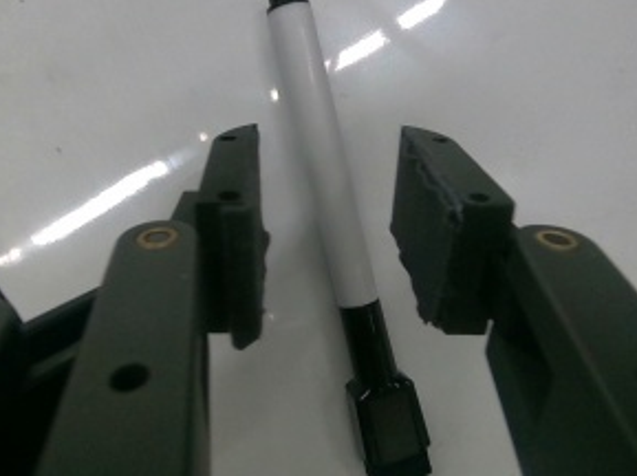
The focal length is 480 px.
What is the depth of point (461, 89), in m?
0.126
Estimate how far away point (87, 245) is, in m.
0.111
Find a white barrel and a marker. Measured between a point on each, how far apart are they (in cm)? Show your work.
White barrel: at (305, 89), depth ≈ 11.4 cm
Marker: at (382, 393), depth ≈ 11.9 cm
Difference across the image ≈ 7.7 cm
Depth difference = 11.9 - 11.4 = 0.5 cm
Distance = √(difference across the image² + depth difference²) = √(7.7² + 0.5²) = 7.7 cm
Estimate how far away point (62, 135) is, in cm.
11.0
